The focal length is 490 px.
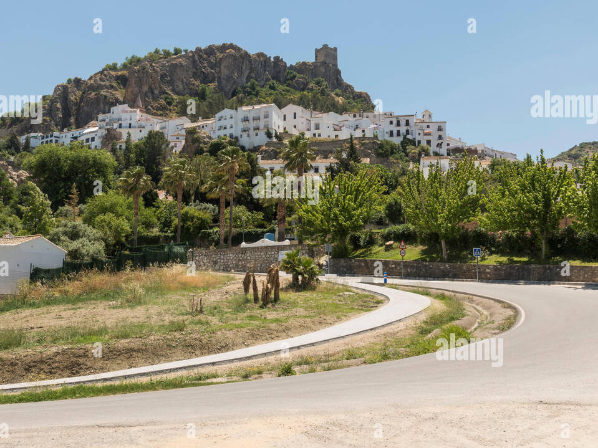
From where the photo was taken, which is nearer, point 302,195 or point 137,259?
point 137,259

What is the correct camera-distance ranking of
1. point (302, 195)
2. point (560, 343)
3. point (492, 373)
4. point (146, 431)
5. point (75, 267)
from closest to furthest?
point (146, 431), point (492, 373), point (560, 343), point (75, 267), point (302, 195)

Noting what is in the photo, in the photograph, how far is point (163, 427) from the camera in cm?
821

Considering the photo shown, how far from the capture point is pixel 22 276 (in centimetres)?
3437

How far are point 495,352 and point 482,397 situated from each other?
17.3 ft

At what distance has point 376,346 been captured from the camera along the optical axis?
17.9 metres

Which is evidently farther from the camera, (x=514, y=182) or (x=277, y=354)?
(x=514, y=182)

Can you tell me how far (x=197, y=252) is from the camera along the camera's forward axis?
54975 millimetres

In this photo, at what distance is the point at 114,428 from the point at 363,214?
4496 centimetres

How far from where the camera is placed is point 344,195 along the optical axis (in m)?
51.8

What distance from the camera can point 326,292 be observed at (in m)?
32.4

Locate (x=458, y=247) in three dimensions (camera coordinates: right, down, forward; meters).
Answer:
(15.17, 2.19, 47.59)

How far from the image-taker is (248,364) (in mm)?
15929

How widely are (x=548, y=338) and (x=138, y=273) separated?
1082 inches

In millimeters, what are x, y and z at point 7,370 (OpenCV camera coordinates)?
(-9255, 4644, 15501)

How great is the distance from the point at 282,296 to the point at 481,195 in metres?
25.2

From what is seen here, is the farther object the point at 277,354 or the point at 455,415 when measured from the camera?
the point at 277,354

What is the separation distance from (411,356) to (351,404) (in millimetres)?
6204

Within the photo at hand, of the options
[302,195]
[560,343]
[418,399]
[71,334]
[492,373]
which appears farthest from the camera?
[302,195]

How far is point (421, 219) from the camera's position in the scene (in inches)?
1845

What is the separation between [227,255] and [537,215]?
3050 cm

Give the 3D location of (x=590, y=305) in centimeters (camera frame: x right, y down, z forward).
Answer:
(1354, 377, 2348)

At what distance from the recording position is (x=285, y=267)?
109ft
